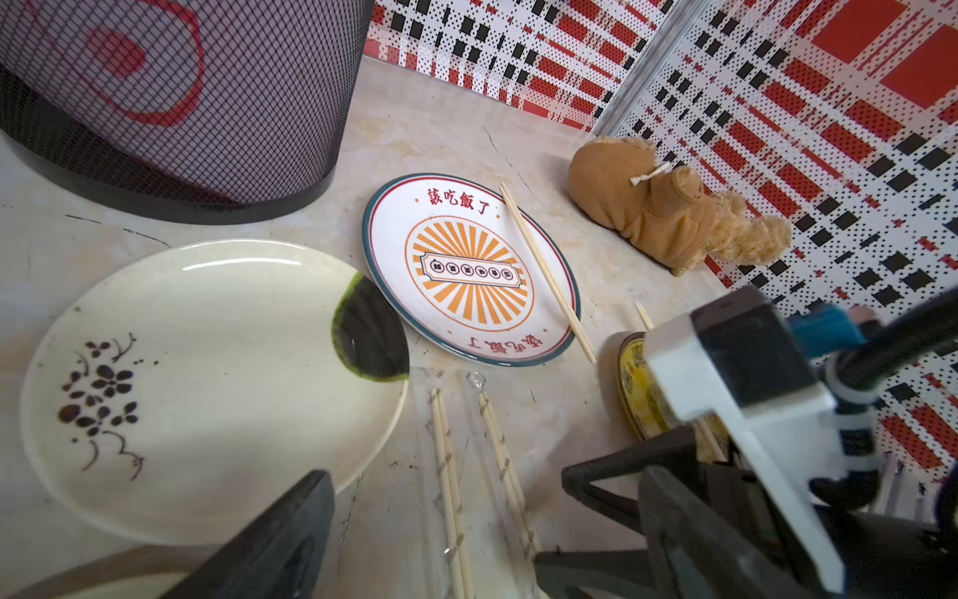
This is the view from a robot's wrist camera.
> To move the yellow dish at (630, 383) farther from the frame's centre, would a left or right pan of the camera help?
Left.
> Assuming grippers parked at each side edge of the image and the closer one picks things up, will the left gripper pick up the cream plate at (207, 373)?
Yes.
